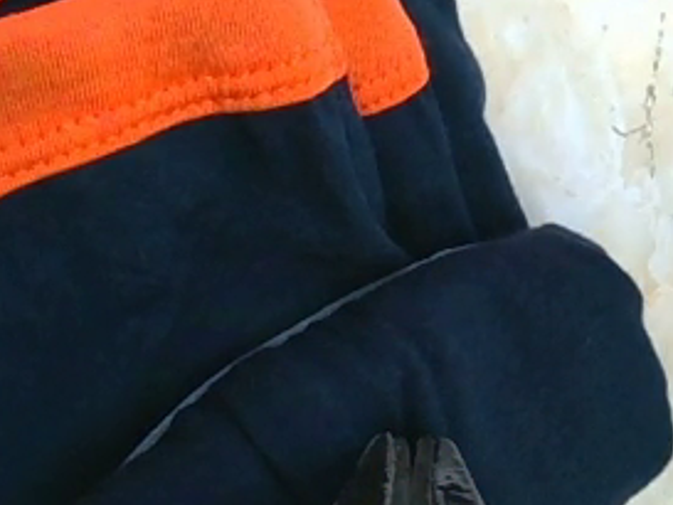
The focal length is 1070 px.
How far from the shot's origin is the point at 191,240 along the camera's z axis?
13.4 cm

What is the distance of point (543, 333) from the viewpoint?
15.2cm

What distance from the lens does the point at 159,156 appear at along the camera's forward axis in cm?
12.8

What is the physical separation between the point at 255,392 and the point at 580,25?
0.338ft

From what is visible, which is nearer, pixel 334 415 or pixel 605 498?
pixel 334 415

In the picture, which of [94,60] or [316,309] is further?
[316,309]

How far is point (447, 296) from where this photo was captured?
14.7 cm

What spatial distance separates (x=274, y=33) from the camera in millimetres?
127

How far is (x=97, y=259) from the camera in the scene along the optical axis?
0.420ft

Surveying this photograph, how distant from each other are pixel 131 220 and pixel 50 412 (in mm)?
25

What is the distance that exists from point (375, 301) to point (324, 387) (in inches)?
0.59

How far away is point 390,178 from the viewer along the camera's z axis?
0.15 m

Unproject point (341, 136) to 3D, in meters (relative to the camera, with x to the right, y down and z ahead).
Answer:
(0.001, -0.015, 0.138)

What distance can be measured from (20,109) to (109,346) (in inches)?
1.20

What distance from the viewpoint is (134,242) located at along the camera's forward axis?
0.426 ft

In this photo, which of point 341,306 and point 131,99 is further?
point 341,306

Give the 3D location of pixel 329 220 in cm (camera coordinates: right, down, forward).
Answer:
(-0.1, -0.4, 14.1)

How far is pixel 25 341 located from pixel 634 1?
135 mm

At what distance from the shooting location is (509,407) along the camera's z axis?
149 mm

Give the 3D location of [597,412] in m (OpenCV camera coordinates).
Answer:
(0.039, 0.024, 0.157)

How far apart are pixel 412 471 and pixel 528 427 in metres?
0.03
